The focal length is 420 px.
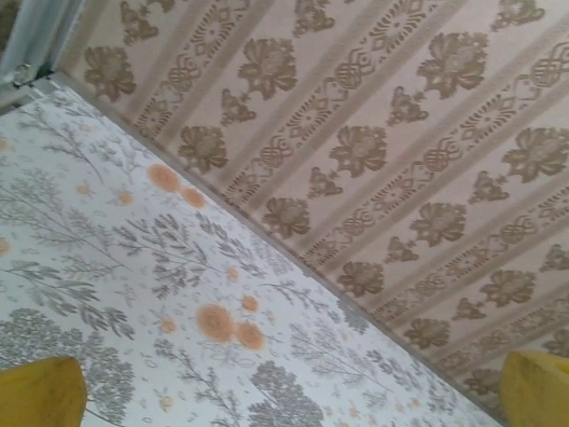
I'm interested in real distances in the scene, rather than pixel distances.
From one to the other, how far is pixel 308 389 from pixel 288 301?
105 mm

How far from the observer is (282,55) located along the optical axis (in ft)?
1.499

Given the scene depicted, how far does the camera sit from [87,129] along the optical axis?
455mm

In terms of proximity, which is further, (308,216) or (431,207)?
(308,216)

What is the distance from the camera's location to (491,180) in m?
0.487

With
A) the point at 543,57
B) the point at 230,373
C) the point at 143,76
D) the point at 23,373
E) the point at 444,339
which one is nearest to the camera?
the point at 23,373

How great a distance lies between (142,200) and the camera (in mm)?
445

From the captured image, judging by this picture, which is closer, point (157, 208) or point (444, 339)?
point (157, 208)

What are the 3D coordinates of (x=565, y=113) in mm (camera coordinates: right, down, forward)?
(292, -104, 434)

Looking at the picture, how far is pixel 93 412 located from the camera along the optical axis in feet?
0.956

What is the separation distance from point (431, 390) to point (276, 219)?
0.324 meters

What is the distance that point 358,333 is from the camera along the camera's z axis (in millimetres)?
552

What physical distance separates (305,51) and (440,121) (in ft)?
0.545

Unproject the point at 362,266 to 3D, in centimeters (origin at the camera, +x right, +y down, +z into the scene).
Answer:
(10.9, 7.5, 58.7)

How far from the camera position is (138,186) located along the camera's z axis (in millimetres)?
453

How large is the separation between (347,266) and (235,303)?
206mm

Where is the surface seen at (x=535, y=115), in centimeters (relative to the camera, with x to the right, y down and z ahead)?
(26.4, -10.3, 44.1)

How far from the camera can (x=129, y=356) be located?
1.089 ft

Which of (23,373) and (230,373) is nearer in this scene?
(23,373)

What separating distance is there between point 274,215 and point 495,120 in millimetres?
287

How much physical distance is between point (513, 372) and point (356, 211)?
457mm

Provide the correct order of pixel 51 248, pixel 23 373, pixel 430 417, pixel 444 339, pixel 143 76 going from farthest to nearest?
pixel 444 339 → pixel 430 417 → pixel 143 76 → pixel 51 248 → pixel 23 373

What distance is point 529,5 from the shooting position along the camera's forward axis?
39.1 centimetres
